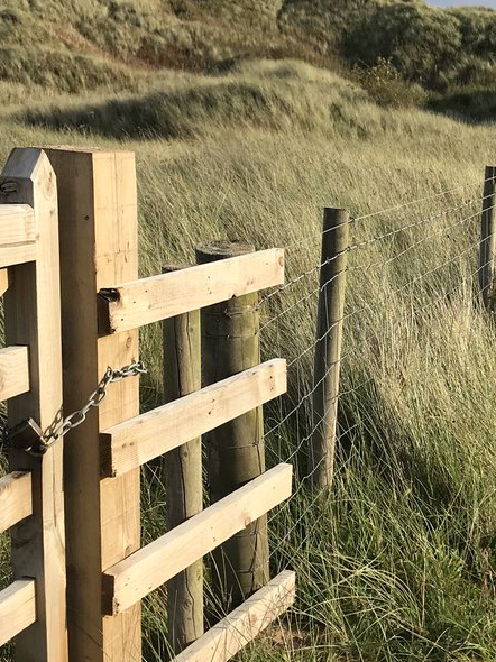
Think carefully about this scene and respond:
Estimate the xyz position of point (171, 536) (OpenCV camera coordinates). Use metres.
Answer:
(-0.21, 0.58, 2.71)

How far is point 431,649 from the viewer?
123 inches

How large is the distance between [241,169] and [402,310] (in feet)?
19.0

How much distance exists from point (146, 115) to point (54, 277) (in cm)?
1795

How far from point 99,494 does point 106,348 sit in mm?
369

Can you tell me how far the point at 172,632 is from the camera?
300 cm

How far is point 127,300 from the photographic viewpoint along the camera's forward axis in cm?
240

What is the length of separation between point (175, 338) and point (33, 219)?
0.78 metres

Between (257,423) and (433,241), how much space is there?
4.69 metres

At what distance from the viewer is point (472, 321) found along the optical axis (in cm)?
539

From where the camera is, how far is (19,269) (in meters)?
2.22

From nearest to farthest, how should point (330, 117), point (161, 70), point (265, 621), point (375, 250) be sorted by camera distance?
1. point (265, 621)
2. point (375, 250)
3. point (330, 117)
4. point (161, 70)

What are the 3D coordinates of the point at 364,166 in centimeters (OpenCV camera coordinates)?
(137, -194, 1117)

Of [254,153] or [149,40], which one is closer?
[254,153]

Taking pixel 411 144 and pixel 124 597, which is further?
pixel 411 144

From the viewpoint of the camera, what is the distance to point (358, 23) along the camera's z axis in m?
44.0

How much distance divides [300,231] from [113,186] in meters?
5.01

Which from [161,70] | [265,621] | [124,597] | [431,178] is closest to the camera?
[124,597]

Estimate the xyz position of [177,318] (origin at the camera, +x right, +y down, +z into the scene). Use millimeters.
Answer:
(-205, -39, 2841)

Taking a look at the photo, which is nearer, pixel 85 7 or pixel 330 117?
pixel 330 117

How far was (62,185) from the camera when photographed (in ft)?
7.69

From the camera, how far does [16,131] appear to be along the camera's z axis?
53.6 feet

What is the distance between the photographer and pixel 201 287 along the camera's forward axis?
2.78 m
